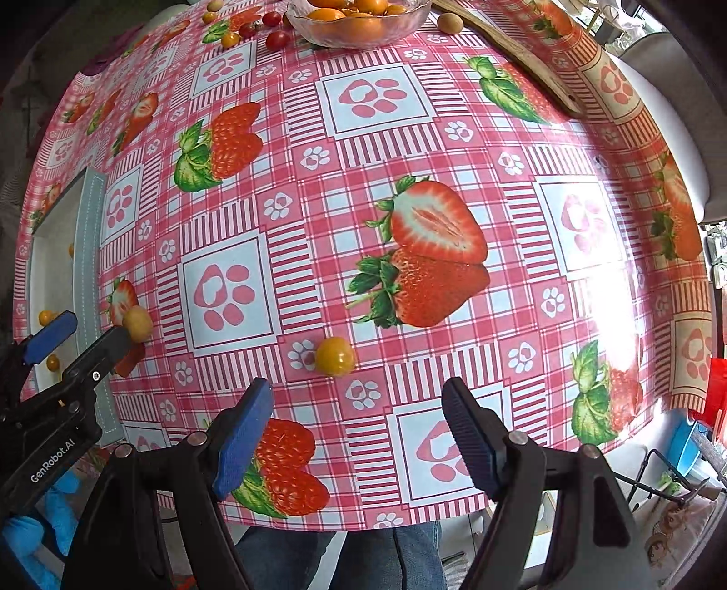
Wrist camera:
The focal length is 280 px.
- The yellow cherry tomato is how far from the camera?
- 14.0 centimetres.
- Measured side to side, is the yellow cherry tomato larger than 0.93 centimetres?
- Yep.
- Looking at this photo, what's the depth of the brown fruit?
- 15.6 centimetres.
